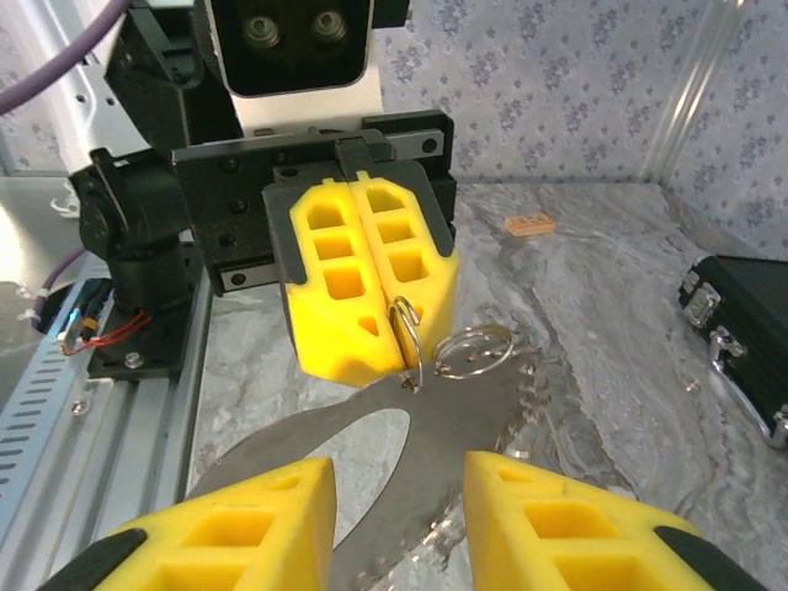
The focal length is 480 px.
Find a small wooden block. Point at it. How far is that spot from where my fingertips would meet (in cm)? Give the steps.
Where the fingertips would meet: pixel (401, 478), depth ~ 9.3 cm
Small wooden block: pixel (534, 224), depth ~ 62.8 cm
Ahead = object depth - fingertip depth = 62.8 - 9.3 = 53.5 cm
Right of the fingertips ~ 18.1 cm
Down from the fingertips ~ -12.9 cm
Straight-line distance = sqrt(ahead**2 + right**2 + down**2) = sqrt(53.5**2 + 18.1**2 + (-12.9)**2) = 57.9 cm
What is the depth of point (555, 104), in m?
0.75
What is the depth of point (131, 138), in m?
0.35
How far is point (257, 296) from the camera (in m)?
0.48
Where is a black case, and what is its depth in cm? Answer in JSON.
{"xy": [731, 296], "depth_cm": 43.8}
